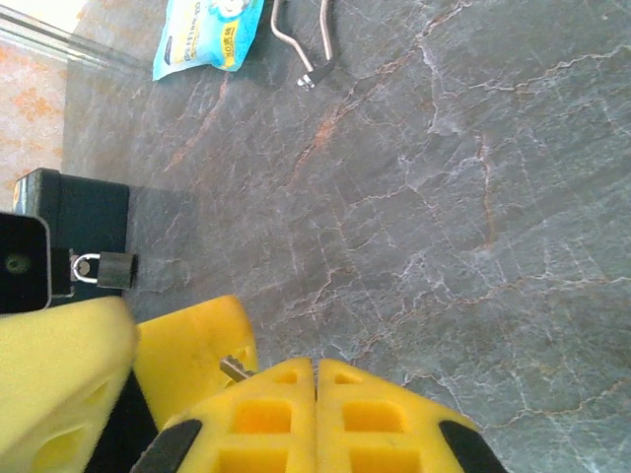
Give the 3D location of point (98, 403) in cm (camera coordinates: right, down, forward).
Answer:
(-5.0, 3.9, 8.7)

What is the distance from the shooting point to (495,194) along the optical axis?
13.7cm

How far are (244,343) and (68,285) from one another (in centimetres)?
10.0

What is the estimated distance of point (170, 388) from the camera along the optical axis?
0.415 feet

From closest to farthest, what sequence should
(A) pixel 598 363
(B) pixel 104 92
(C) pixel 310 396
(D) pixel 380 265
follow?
(C) pixel 310 396 → (A) pixel 598 363 → (D) pixel 380 265 → (B) pixel 104 92

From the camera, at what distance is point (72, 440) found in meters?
0.09

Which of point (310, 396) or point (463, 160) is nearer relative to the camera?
point (310, 396)

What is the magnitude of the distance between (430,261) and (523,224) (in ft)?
0.12

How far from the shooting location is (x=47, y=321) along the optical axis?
84 mm

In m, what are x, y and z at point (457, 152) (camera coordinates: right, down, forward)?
(0.053, -0.031, 0.148)

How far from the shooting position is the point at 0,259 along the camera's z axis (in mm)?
148

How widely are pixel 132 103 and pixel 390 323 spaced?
1.193 feet

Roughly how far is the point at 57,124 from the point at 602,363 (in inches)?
31.41

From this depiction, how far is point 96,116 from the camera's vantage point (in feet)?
1.57

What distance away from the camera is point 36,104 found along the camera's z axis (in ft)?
2.10

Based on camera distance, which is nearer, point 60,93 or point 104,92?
point 104,92

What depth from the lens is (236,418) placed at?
6.8 cm
